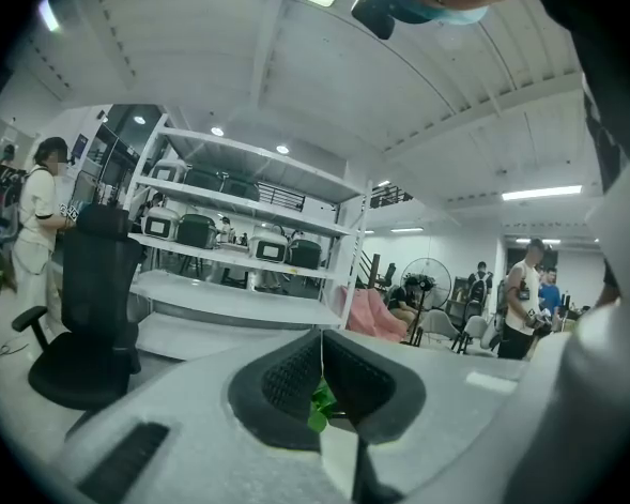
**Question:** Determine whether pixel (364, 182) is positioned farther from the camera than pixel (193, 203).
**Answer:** Yes

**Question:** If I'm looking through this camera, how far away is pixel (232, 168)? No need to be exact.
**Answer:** The camera is 5 feet from pixel (232, 168).

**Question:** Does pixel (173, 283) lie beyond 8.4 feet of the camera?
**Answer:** No

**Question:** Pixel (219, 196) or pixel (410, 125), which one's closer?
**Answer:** It looks like pixel (219, 196) is nearer.

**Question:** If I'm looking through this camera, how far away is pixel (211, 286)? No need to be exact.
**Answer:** It's roughly 5 feet from the lens.

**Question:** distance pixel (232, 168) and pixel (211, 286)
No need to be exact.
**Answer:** My estimate is 4 feet.

